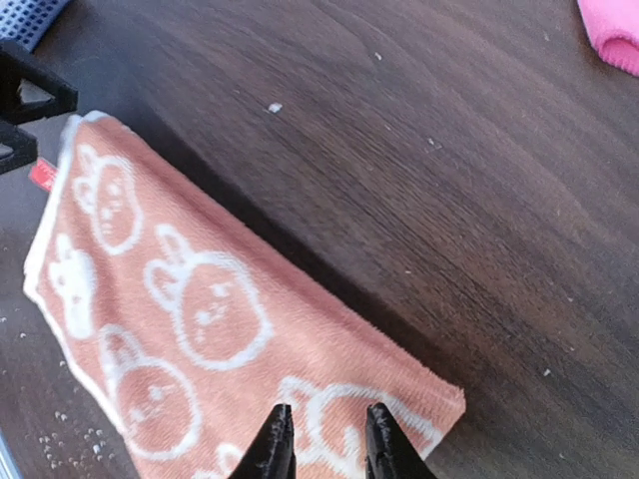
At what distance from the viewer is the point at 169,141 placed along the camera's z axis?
16.6 cm

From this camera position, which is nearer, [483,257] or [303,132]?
[483,257]

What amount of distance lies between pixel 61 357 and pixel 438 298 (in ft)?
0.77

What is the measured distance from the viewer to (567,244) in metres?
0.10

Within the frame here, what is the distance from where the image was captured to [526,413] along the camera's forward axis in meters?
0.10

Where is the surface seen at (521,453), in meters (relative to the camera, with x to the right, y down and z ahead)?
(0.075, 0.082, 0.095)

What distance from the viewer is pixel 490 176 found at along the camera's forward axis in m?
0.12

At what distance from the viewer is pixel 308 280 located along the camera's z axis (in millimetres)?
122

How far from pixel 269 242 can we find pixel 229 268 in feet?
0.08

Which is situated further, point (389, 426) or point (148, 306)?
point (148, 306)

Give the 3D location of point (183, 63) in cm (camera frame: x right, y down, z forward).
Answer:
(-8.6, -10.6, 17.6)

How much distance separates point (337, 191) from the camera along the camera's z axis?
0.438ft

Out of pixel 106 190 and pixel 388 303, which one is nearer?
pixel 388 303

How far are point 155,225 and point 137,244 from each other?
1.6cm

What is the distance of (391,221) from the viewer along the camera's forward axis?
12.5 cm

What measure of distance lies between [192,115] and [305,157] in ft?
0.24

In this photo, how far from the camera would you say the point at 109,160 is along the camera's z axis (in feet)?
0.48

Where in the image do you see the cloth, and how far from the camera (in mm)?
(170, 308), 132 mm
